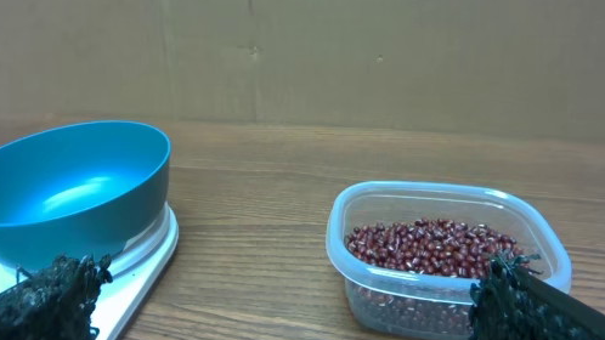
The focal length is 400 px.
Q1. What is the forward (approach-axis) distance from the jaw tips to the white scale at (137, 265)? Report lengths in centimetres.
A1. 17.7 centimetres

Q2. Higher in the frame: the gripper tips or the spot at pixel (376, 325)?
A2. the gripper tips

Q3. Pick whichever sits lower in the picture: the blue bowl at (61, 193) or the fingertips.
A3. the fingertips

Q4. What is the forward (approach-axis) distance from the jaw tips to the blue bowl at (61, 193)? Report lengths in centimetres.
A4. 25.3 centimetres

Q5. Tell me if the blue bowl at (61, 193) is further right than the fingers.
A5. no

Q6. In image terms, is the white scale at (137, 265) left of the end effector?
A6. yes

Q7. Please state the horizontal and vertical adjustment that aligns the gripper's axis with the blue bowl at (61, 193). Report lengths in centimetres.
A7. left: 22.8 centimetres and down: 14.1 centimetres

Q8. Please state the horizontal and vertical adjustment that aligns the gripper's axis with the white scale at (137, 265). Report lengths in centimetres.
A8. left: 12.8 centimetres and down: 16.1 centimetres

